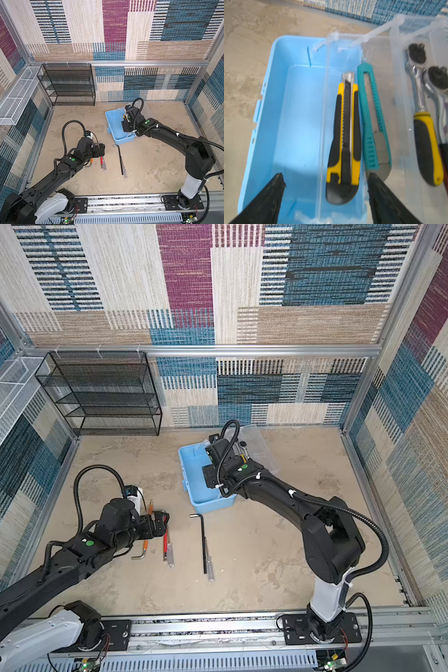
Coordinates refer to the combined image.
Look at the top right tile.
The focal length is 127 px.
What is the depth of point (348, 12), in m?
0.352
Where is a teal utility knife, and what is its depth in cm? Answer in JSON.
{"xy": [373, 119], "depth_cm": 17.0}
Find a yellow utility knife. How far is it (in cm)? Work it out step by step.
Location: (344, 139)
Edge pixels: (333, 137), (361, 139)
Size in pixels = √((361 - 333)² + (139 - 137)²) = 28 px
True size ≈ 3.5 cm
Depth = focal length · true size / size in pixels = 127 · 3.5 / 28 = 15.9 cm
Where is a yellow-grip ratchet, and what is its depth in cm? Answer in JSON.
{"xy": [425, 139], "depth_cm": 12.4}
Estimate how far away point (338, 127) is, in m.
0.162
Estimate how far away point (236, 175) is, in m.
0.230
